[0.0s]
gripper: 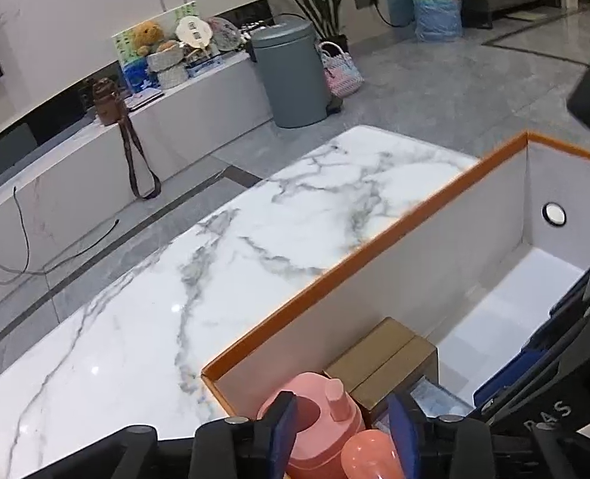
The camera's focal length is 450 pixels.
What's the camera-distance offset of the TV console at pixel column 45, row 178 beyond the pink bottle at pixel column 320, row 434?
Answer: around 1.18 metres
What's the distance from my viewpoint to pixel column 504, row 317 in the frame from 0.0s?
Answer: around 0.31 metres
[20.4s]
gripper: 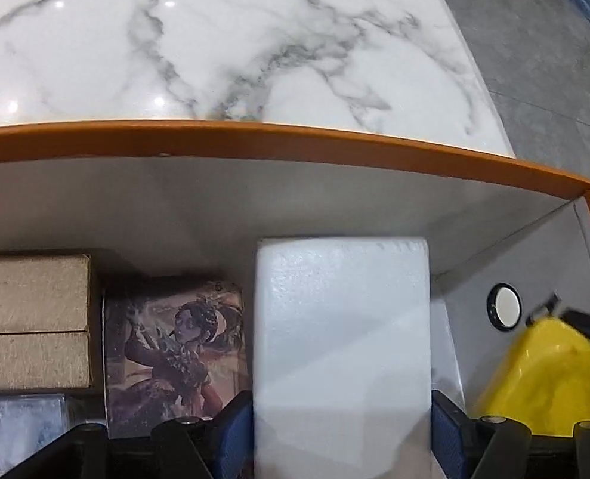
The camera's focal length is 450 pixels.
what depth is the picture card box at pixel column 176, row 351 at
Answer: around 0.16 metres
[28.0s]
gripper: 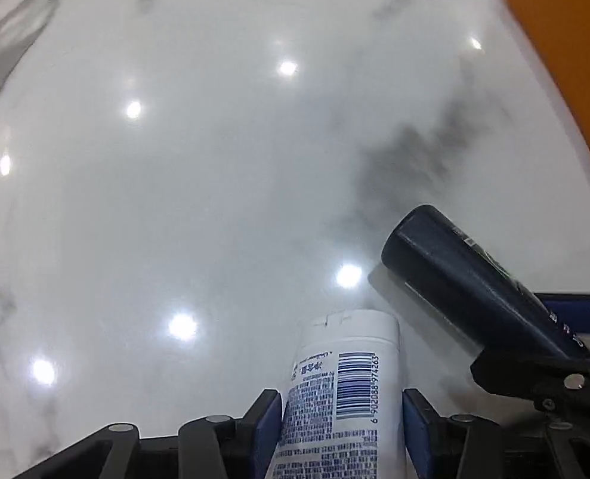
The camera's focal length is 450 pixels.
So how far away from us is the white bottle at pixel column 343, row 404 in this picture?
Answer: around 0.13 metres
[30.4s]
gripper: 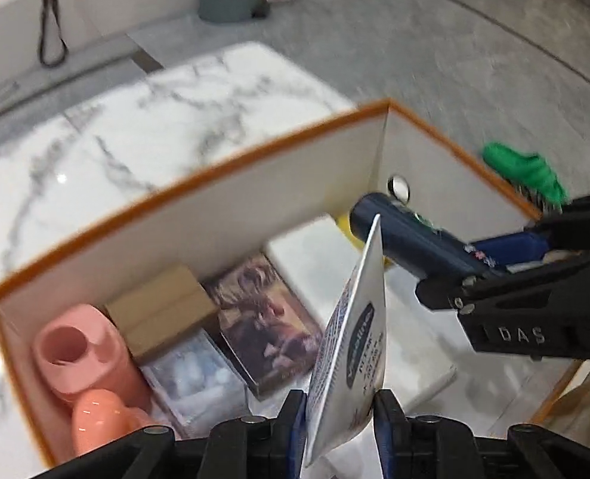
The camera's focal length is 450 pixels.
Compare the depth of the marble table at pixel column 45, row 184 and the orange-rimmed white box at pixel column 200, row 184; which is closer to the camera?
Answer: the orange-rimmed white box
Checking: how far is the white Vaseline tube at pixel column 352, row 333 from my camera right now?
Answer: around 0.11 metres
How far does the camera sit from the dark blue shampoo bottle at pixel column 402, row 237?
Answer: around 0.23 metres
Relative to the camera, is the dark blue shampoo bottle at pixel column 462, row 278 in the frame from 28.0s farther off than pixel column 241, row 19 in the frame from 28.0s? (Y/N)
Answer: N
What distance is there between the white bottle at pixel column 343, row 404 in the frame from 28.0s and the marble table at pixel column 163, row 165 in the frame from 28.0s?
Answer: around 0.15 metres
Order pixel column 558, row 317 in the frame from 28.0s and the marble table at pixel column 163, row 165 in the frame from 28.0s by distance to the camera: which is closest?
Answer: pixel column 558, row 317 in the frame from 28.0s
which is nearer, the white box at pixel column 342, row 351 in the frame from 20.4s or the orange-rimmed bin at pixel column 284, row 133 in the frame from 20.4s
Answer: the orange-rimmed bin
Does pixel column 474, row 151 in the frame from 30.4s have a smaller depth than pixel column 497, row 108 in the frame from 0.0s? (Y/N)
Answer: Y
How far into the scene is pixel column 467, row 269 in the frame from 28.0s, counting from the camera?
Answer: around 0.16 metres
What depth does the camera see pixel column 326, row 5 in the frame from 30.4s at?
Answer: around 1.72 metres
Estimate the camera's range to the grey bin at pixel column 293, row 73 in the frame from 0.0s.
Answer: around 1.60 metres
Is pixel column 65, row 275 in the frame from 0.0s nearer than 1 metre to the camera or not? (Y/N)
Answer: N
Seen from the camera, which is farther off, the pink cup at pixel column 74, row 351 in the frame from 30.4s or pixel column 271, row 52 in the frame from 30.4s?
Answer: pixel column 271, row 52 in the frame from 30.4s
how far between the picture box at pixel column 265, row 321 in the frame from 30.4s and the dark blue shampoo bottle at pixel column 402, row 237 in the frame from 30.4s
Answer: around 0.11 metres
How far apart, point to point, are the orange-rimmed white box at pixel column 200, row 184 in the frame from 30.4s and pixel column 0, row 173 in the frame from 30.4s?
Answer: around 0.32 metres
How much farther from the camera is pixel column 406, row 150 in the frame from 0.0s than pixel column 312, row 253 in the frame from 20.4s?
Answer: 0.40 metres
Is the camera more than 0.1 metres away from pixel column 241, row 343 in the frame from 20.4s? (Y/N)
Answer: Y
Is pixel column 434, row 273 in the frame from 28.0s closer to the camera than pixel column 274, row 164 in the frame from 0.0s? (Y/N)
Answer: Y
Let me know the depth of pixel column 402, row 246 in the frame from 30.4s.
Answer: around 0.23 metres
